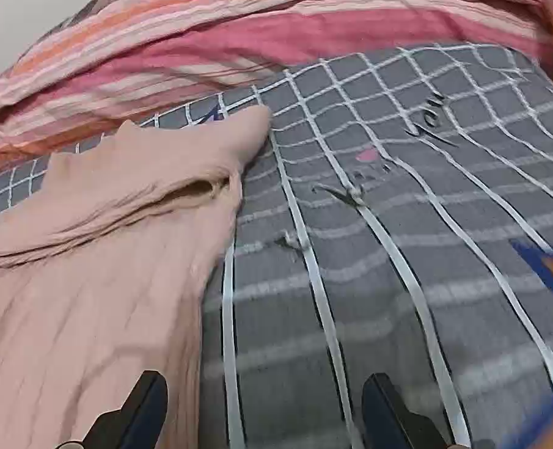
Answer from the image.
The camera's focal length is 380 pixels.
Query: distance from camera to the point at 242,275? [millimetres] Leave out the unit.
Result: 186
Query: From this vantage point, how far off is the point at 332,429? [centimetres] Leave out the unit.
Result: 11.0
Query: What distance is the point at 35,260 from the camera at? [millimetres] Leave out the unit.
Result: 275
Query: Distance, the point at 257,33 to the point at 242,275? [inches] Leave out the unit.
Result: 13.8
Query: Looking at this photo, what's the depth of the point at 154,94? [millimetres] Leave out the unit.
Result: 466
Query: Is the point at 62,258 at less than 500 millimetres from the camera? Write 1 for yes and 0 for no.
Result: 1
